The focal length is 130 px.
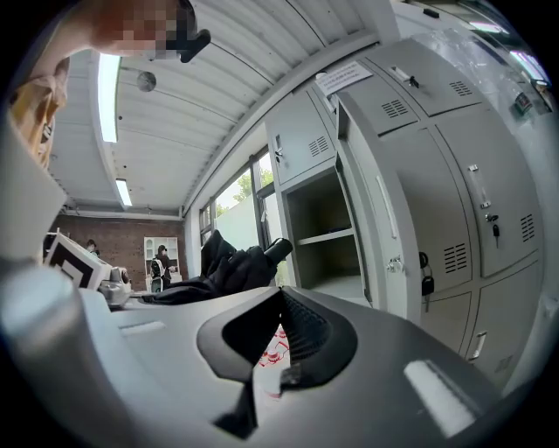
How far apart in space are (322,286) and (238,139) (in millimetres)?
1947

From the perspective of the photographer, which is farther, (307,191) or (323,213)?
(323,213)

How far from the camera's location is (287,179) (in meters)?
0.515

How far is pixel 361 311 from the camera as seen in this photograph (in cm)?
6.2

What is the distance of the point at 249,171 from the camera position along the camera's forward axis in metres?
2.013

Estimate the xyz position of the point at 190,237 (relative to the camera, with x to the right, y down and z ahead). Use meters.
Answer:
(-2.455, 0.426, 3.180)

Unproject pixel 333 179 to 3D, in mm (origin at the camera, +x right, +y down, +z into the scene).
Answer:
(208, -167, 492)

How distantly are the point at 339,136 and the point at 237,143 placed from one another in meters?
1.856

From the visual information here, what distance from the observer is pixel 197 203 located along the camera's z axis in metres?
3.057

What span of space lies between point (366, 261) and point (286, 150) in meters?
0.507

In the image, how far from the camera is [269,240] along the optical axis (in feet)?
5.271

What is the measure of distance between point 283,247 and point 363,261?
253 millimetres

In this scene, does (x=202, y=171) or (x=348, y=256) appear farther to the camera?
(x=202, y=171)

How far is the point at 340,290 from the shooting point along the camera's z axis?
41.6 cm

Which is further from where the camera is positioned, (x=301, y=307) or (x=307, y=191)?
(x=307, y=191)

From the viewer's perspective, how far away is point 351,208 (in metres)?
0.352

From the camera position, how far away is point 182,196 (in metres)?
3.062
